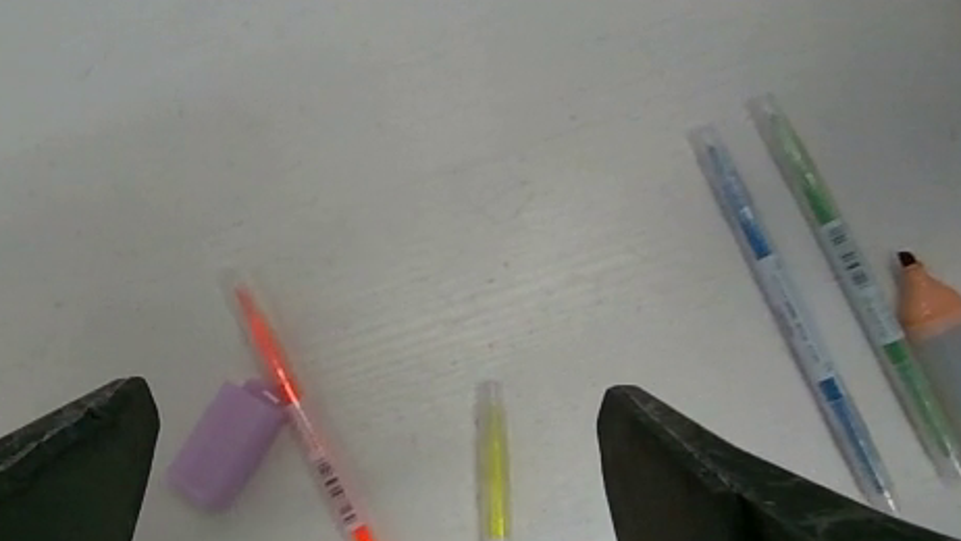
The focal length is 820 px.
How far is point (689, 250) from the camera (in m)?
0.303
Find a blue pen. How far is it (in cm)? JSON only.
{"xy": [787, 302], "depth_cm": 29.6}
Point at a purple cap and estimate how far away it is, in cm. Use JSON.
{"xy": [223, 442], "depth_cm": 27.5}
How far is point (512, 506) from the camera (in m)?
0.289
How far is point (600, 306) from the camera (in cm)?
29.9
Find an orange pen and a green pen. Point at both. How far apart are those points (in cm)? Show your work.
Orange pen: at (325, 479), depth ≈ 28.9 cm
Green pen: at (845, 271), depth ≈ 29.8 cm
Difference in the image plane ≈ 20.4 cm
Depth difference = 29.8 − 28.9 = 0.9 cm
Straight-line distance = √(difference in the image plane² + depth difference²) = √(20.4² + 0.9²) = 20.4 cm
